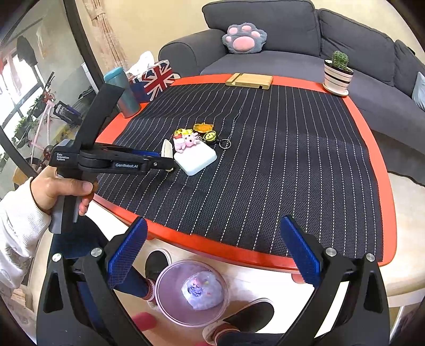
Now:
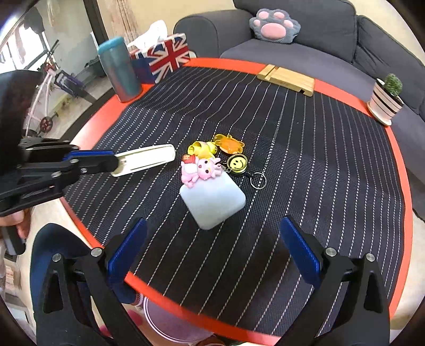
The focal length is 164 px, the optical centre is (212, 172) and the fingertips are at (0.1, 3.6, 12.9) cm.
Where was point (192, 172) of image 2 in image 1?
[181, 142]
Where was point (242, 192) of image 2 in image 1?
[214, 151]
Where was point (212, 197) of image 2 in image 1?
[195, 155]
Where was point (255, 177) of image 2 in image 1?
[223, 142]
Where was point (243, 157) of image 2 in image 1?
[213, 131]
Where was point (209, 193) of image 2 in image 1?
[193, 154]
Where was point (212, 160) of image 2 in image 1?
[193, 134]
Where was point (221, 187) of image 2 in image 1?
[200, 149]
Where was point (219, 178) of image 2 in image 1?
[198, 145]
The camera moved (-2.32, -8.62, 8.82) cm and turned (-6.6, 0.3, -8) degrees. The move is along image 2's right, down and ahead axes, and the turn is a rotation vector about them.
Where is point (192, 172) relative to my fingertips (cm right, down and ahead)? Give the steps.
In image 1: (181, 142)
Lens distortion: small
With the camera's turn undone = (181, 142) rotated by (6.6, -0.3, 8) degrees = (185, 118)
Parallax in y = 118 - 172 = -54 px
Pixels from centre = 118 - 172 = -54 px
Depth = (focal length * move down - pixels from centre * move ahead) / parallax = (164 * (-8.62) - (-54) * 8.82) / (-54) = (-1413.68 - (-476.28)) / (-54) = -937.4 / (-54) = 17.4 cm
Right of the camera = (x - centre x) * depth / focal length = (192 - 212) * 17.4 / 164 = -2.1 cm
Down from the camera = (y - centre y) * depth / focal length = (172 - 172) * 17.4 / 164 = 0.0 cm
From the fingertips = (right, down, depth) - fingertips = (-2.1, 0.0, 17.4) - (0.1, 3.6, 12.9) = (-2.2, -3.6, 4.5) cm
Between the fingers? no
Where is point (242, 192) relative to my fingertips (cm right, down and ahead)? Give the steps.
In image 1: (214, 151)
Lens distortion: small
With the camera's turn undone = (214, 151) rotated by (6.6, -0.3, 8) degrees = (217, 132)
Parallax in y = 132 - 192 = -60 px
Pixels from centre = 132 - 172 = -40 px
Depth = (focal length * move down - pixels from centre * move ahead) / parallax = (164 * (-8.62) - (-40) * 8.82) / (-60) = (-1413.68 - (-352.8)) / (-60) = -1060.88 / (-60) = 17.7 cm
Right of the camera = (x - centre x) * depth / focal length = (242 - 212) * 17.7 / 164 = 3.2 cm
Down from the camera = (y - centre y) * depth / focal length = (192 - 172) * 17.7 / 164 = 2.2 cm
From the fingertips = (right, down, depth) - fingertips = (3.2, 2.2, 17.7) - (0.1, 3.6, 12.9) = (3.1, -1.4, 4.8) cm
Between the fingers? no
